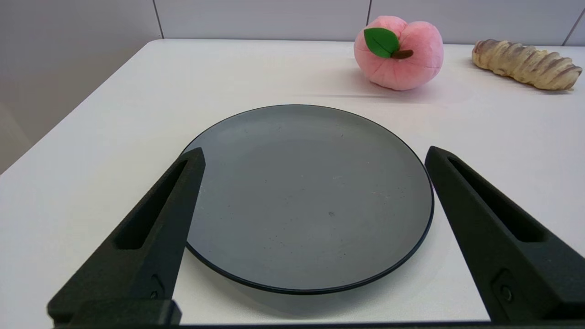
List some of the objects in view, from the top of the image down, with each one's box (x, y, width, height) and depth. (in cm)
1. pink plush peach: [354, 16, 89, 74], 37.2 cm
2. brown bread roll: [472, 39, 111, 51], 43.5 cm
3. gray round plate: [185, 105, 249, 189], 25.6 cm

